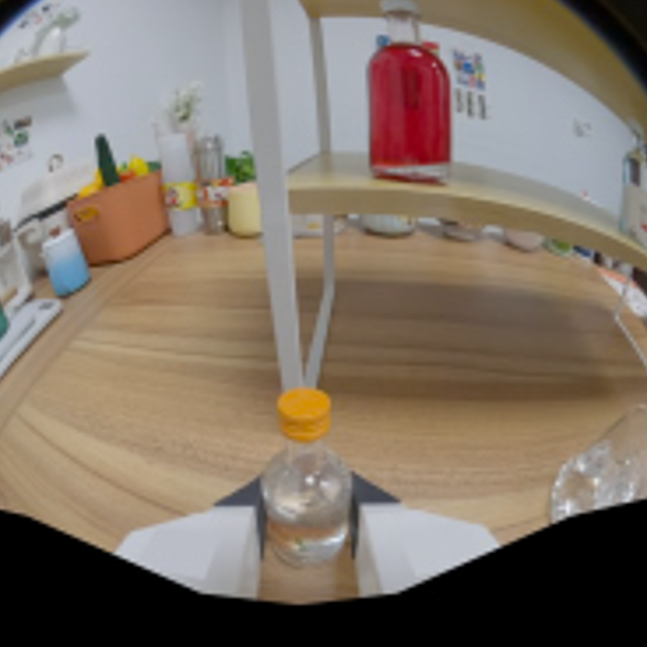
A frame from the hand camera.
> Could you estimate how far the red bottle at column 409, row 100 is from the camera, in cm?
9.4 cm.
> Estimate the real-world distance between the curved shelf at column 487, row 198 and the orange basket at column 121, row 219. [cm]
55.8 cm.
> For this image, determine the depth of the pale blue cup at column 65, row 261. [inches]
14.4 in.
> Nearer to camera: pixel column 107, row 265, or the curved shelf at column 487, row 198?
The curved shelf at column 487, row 198.
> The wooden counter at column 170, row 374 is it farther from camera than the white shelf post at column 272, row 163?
Yes.
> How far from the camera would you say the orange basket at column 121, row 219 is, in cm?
43.9 cm.
